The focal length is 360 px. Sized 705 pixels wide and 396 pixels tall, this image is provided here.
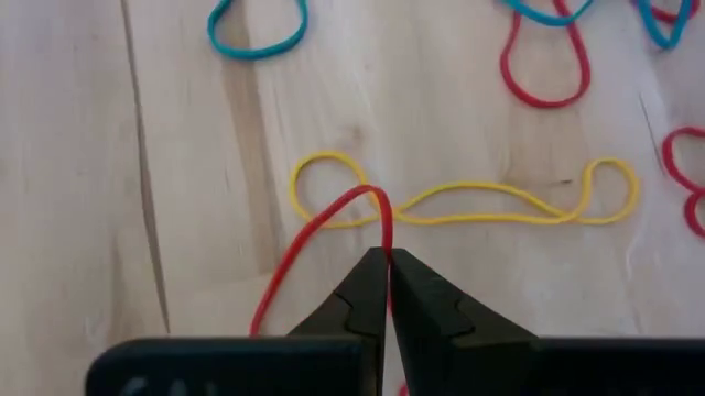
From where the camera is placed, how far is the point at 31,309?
117mm

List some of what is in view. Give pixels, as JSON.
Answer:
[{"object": "red rubber band", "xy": [329, 238]}]

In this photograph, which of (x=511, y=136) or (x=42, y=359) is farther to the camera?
(x=511, y=136)

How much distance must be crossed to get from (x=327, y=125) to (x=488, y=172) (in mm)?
68

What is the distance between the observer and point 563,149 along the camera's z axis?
151 mm

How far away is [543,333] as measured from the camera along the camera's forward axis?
137mm

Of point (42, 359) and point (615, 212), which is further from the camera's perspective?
point (615, 212)

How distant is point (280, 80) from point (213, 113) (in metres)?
0.029

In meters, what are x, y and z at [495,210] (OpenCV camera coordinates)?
(0.056, 0.004, 0.143)

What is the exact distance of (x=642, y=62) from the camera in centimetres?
16.3

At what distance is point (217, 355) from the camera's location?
0.034 m

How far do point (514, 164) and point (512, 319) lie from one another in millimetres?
62

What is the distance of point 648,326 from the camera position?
5.63 inches

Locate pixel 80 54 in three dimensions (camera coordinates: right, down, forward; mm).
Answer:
(-103, -55, 132)

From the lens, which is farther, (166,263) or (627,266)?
(627,266)

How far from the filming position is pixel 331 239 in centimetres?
13.3

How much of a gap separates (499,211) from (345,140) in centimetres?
6.8

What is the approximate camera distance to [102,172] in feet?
0.416
